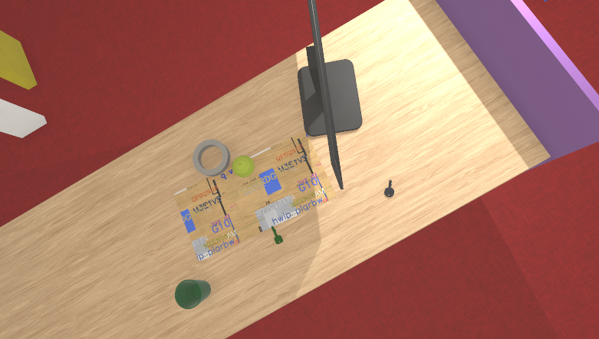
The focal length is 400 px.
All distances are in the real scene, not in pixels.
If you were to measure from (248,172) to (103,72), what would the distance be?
5.028 feet

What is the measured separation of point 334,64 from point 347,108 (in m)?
0.14

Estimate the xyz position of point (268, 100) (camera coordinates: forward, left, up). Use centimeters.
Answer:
(120.8, 9.6, 21.2)

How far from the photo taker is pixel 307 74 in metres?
1.19

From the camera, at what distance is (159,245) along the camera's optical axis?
1178 millimetres

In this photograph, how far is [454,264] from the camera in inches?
69.44

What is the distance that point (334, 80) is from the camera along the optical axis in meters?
1.18

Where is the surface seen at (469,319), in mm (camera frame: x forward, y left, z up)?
(1717, -735, -647)

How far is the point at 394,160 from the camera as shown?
1.12 meters

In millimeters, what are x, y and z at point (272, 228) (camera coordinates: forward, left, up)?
(1132, 77, -170)

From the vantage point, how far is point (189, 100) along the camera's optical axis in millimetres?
2096

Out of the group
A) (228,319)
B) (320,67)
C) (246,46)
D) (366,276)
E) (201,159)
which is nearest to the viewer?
(320,67)

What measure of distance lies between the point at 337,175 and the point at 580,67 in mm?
1666

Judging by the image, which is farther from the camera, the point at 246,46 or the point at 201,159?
the point at 246,46

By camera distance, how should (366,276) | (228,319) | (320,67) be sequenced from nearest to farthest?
(320,67), (228,319), (366,276)

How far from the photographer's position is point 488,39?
3.398ft

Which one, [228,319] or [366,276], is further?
[366,276]

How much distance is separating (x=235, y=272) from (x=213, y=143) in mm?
384

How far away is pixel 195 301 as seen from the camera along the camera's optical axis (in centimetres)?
109.5

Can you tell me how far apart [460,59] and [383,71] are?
0.22m

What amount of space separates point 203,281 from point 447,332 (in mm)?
1160

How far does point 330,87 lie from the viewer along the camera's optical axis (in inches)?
46.18

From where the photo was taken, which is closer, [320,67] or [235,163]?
[320,67]
